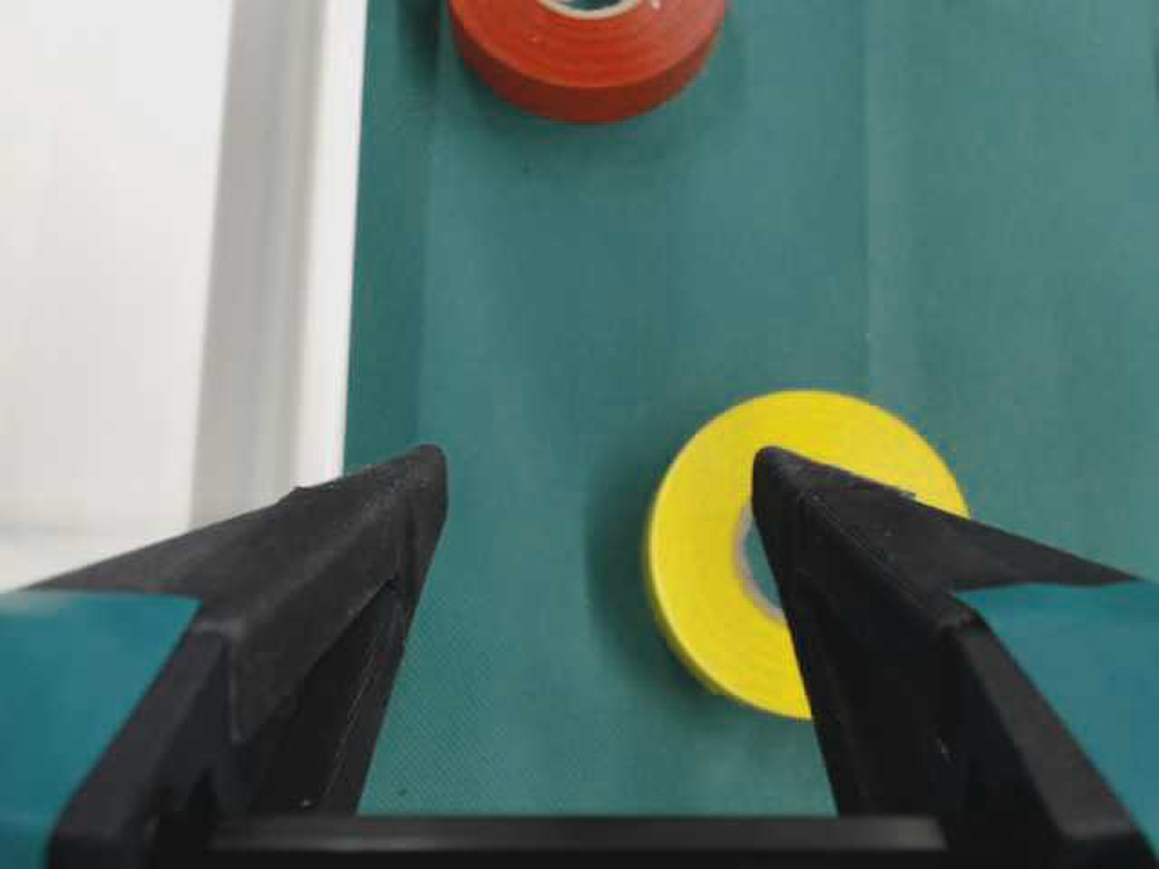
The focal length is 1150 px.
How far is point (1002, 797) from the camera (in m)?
0.09
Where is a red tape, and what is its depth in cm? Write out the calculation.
Position in the image: (585, 67)
Opposite edges: (468, 61), (703, 61)
Size in pixels = 703 - 468 = 235 px
Physical size: about 6.0 cm
Depth = focal length * physical size / size in pixels = 1150 * 6.0 / 235 = 29.4 cm
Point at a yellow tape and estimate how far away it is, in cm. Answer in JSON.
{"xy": [730, 634], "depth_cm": 25.4}
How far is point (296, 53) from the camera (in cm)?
28.8
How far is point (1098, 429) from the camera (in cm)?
28.7
